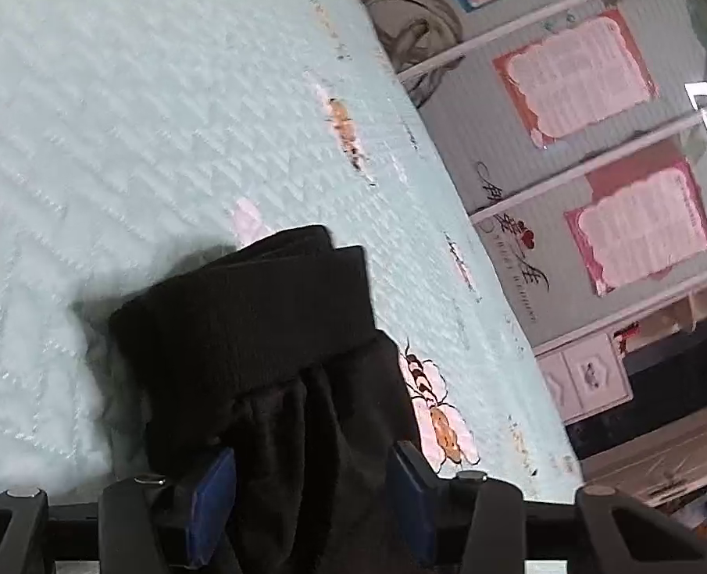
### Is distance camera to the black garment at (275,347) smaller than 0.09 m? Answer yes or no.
No.

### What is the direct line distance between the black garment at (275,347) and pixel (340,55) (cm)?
About 74.5 cm.

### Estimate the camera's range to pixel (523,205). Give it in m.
2.440 m.

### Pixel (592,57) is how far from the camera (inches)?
Estimated at 87.4 in.

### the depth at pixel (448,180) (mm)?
1446 mm from the camera.

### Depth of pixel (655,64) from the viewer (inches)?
Approximately 85.5 in.

